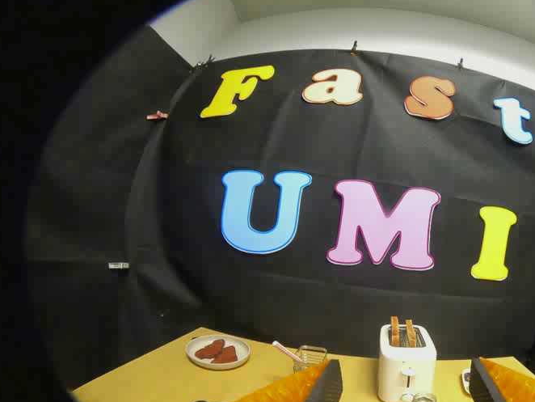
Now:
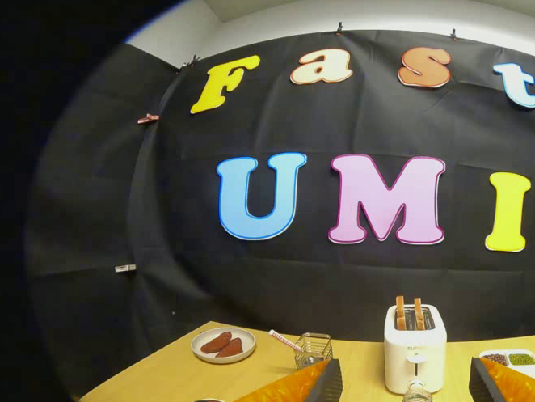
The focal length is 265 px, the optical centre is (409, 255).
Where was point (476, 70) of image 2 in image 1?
[477, 104]
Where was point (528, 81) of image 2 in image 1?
[525, 116]
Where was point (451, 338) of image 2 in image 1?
[439, 356]
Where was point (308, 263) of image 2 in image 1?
[305, 280]
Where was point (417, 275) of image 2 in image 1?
[407, 298]
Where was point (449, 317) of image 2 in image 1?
[437, 338]
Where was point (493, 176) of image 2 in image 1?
[483, 210]
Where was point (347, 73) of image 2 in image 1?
[357, 96]
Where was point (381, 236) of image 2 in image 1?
[376, 260]
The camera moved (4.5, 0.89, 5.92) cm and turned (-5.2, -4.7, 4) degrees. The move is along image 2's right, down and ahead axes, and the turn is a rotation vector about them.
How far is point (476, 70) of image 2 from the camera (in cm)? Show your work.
Same point in image 1: (477, 104)
Lens distortion: too large to triangulate
Depth by eye ~ 74.5 cm
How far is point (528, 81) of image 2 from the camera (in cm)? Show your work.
Same point in image 1: (525, 116)
Lens distortion: too large to triangulate
Depth by eye ~ 76.3 cm
